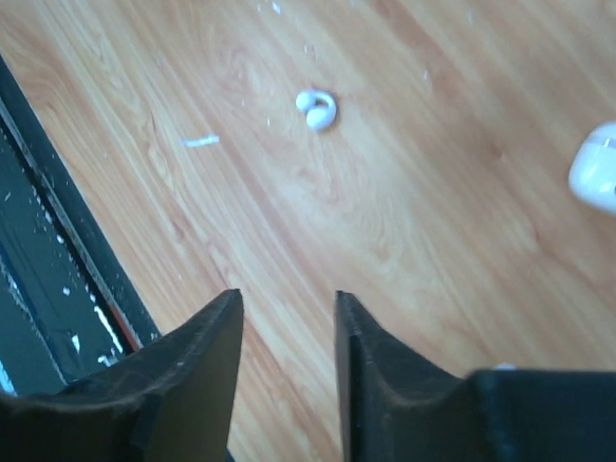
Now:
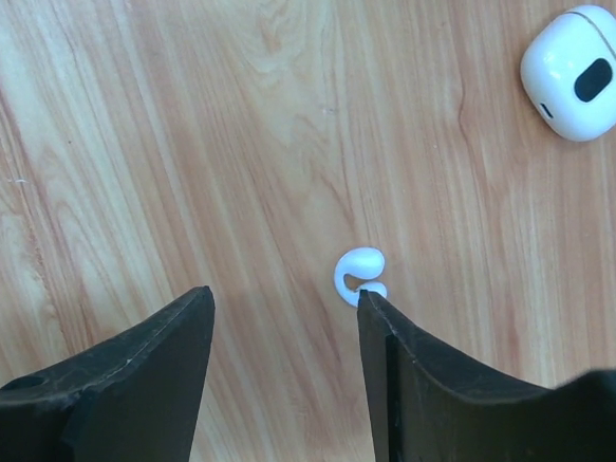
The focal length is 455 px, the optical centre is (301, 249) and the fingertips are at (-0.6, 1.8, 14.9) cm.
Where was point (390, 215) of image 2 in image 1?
[513, 333]
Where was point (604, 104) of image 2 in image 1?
out of view
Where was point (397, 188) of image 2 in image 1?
[511, 312]
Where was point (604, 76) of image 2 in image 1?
out of view
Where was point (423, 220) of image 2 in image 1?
[544, 328]
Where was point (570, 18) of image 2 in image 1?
[589, 144]
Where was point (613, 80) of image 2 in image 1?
out of view
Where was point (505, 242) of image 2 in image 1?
out of view
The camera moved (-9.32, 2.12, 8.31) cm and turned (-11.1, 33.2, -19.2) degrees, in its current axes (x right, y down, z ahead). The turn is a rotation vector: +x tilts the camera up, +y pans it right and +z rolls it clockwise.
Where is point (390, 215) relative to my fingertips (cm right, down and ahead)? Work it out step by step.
Match in image 1: (513, 333)
Lens distortion: small
Without the rotation = (513, 333) rotated by (11.1, -33.2, 19.2) degrees = (217, 257)
Parallax in x = 217 - 390 = -173 px
Pixels from centre = 217 - 301 = -84 px
Depth = (focal length * move right - pixels from centre * move ahead) / parallax = (455 * (-9.32) - (-84) * 8.31) / (-173) = (-4240.6 - (-698.04)) / (-173) = -3542.56 / (-173) = 20.5 cm
Right of the camera = (x - centre x) * depth / focal length = (390 - 301) * 20.5 / 455 = 4.0 cm
Down from the camera = (y - centre y) * depth / focal length = (215 - 249) * 20.5 / 455 = -1.5 cm
Offset = (right, down, depth) - fingertips = (4.0, -1.5, 20.5) - (-0.6, 1.8, 14.9) = (4.6, -3.3, 5.6) cm
Between the fingers? no
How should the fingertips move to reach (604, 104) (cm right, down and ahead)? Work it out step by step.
Match in image 1: out of view, so can't triangulate
Estimated depth: about 19.2 cm
Right of the camera: about 13.0 cm
Down from the camera: about -6.2 cm
Offset = (right, down, depth) - fingertips = (13.0, -6.2, 19.2) - (-0.6, 1.8, 14.9) = (13.6, -8.0, 4.3) cm
Between the fingers? no
